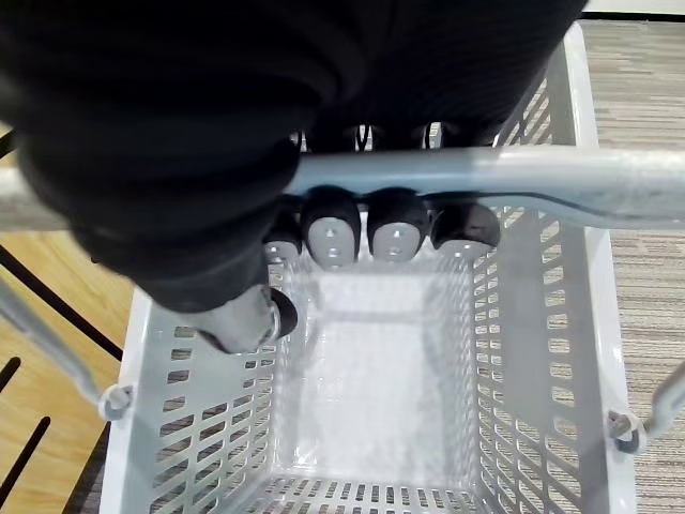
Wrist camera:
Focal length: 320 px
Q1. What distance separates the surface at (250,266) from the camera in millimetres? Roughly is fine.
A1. 80 mm.

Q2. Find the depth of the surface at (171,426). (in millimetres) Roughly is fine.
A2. 213 mm.

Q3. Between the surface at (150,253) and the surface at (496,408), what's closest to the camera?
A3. The surface at (150,253).

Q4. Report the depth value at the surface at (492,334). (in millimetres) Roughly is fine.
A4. 275 mm.

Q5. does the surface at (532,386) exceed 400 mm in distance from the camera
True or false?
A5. False.

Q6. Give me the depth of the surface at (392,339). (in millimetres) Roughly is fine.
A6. 331 mm.

